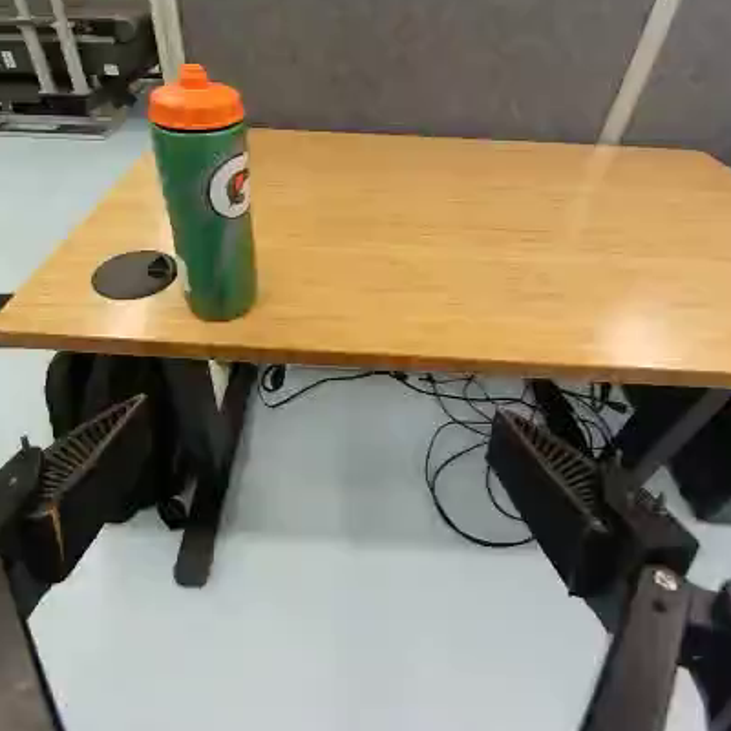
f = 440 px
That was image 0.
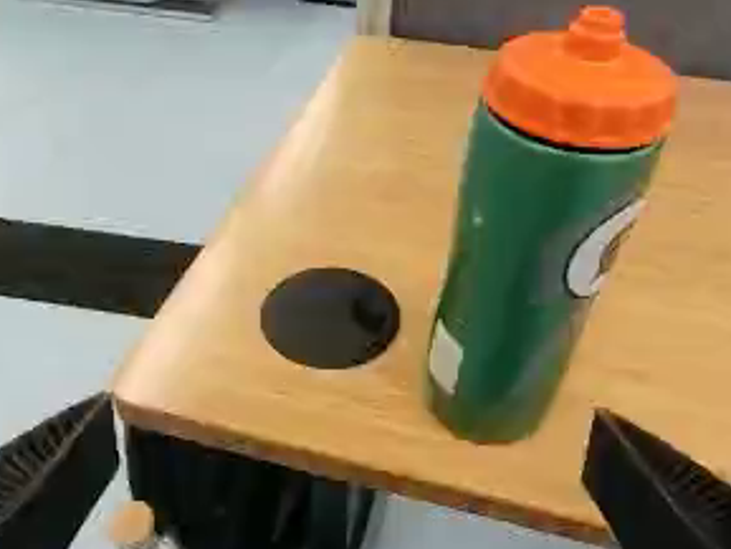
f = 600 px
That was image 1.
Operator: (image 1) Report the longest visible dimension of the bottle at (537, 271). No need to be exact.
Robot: I make the bottle at (537, 271) about 203mm.
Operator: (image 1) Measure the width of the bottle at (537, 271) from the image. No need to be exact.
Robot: 63mm, roughly.
